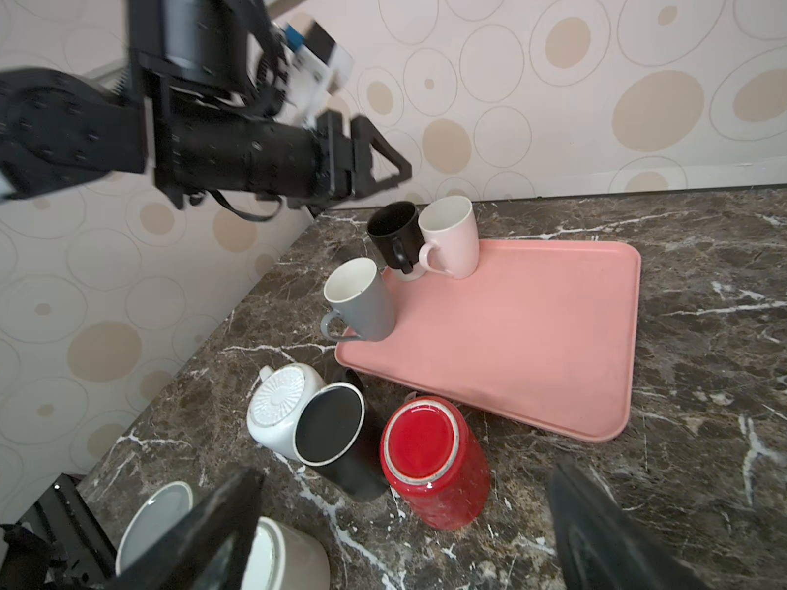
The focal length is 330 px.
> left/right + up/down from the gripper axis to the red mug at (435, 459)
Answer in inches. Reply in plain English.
It's 1.0 inches right and 5.9 inches down in the gripper's frame.
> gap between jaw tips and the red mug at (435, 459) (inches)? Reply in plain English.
I'd put it at 7.7 inches.
